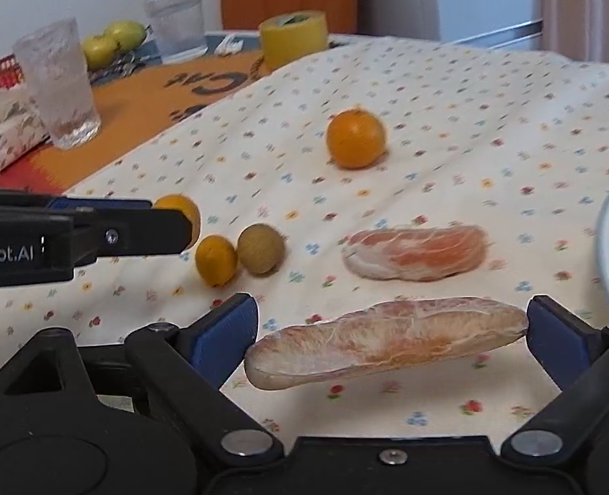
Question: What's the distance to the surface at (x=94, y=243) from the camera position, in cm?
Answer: Close to 16.0 cm.

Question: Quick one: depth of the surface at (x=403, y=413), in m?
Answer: About 0.186 m.

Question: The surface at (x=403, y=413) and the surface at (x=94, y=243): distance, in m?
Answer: I get 0.130 m.

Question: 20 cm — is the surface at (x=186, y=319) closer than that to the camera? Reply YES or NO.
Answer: NO

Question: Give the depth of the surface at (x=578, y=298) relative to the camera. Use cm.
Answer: 20.4 cm from the camera.

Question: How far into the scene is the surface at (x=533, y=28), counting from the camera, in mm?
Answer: That's 1011 mm.

